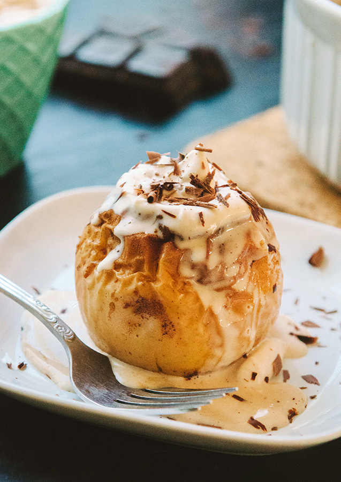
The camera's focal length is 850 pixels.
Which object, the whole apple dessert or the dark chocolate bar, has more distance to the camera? The dark chocolate bar sits farther back.
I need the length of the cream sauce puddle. I'd say 4 inches.
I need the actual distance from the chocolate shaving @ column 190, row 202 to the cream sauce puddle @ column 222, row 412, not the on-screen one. Just about 3 inches.
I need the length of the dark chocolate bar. That's around 4 inches.
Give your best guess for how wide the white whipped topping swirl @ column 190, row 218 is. I'd say 2 inches.
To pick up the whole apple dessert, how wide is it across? That'd be about 3 inches.
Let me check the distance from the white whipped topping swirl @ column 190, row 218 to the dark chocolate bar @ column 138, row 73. Somewhere around 10 inches.
